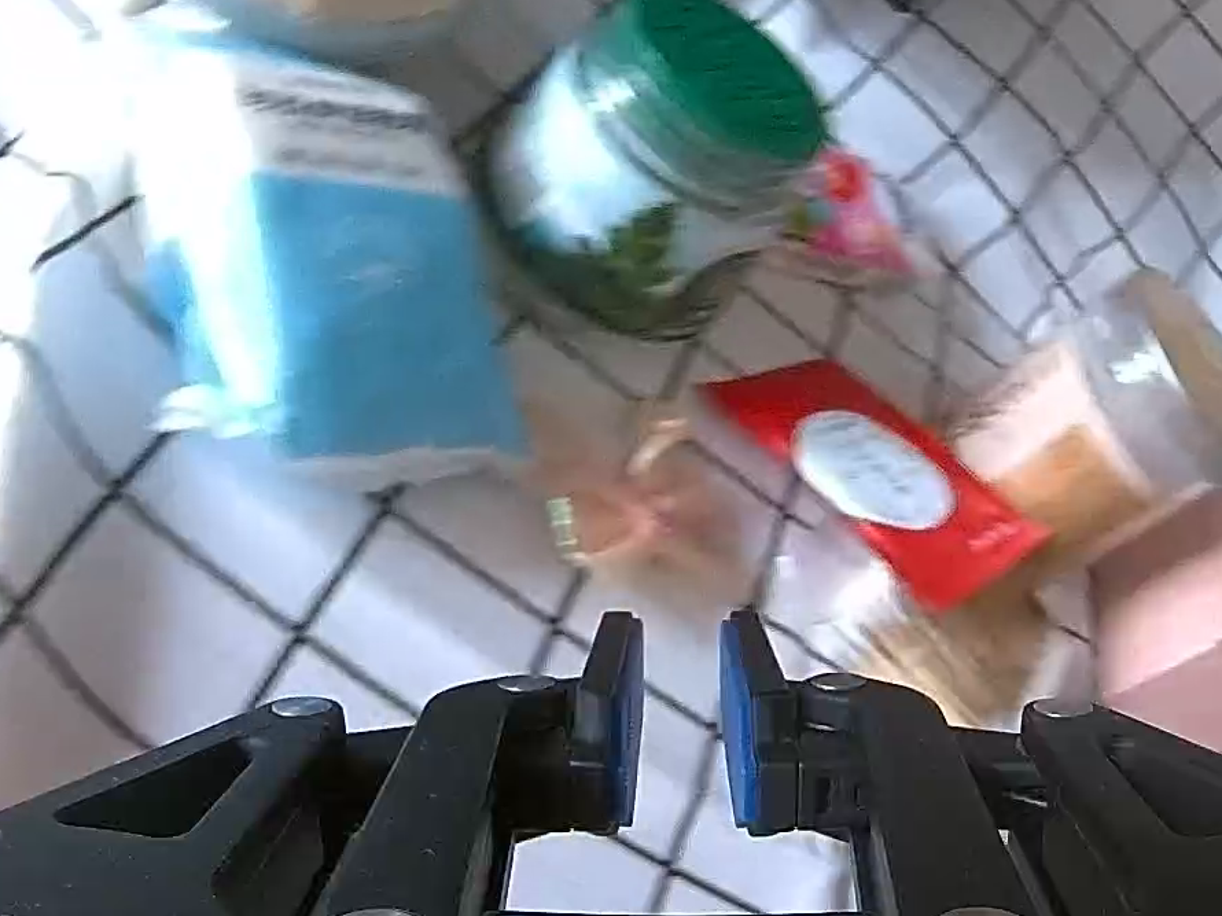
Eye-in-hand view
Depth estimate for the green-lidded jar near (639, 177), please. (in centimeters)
24
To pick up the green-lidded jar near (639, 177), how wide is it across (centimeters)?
7
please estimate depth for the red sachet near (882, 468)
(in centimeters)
29
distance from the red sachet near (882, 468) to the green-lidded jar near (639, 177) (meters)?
0.12
